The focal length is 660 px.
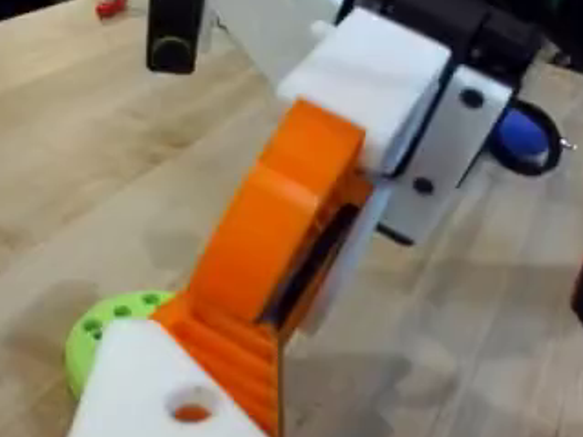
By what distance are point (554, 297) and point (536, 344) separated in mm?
61

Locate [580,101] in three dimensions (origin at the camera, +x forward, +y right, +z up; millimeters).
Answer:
(812, 346, 140)

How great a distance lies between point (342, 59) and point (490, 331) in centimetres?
30.1

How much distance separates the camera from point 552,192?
609mm

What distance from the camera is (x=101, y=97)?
633 millimetres

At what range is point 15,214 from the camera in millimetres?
463

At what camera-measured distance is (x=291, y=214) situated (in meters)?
0.14

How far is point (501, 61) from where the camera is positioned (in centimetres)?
20.9

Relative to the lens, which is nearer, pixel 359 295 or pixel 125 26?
pixel 359 295

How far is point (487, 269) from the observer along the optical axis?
19.52 inches

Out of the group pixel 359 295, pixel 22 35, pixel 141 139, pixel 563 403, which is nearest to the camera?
pixel 563 403

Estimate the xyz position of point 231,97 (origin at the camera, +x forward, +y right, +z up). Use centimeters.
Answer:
(67.6, -6.1, 12.2)

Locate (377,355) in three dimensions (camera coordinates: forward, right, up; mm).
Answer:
(403, 52, -83)

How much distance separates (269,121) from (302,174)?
0.50 m

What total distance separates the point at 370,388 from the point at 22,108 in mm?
404

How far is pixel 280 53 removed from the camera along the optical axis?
0.911 feet

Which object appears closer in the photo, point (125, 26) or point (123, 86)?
point (123, 86)

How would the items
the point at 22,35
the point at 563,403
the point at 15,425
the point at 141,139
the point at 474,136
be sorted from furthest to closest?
the point at 22,35, the point at 141,139, the point at 563,403, the point at 15,425, the point at 474,136

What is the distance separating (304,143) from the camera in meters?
0.15

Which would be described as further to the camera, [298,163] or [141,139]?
[141,139]

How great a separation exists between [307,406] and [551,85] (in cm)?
63.6

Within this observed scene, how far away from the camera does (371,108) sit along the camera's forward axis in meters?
0.17

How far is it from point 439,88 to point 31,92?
0.51m
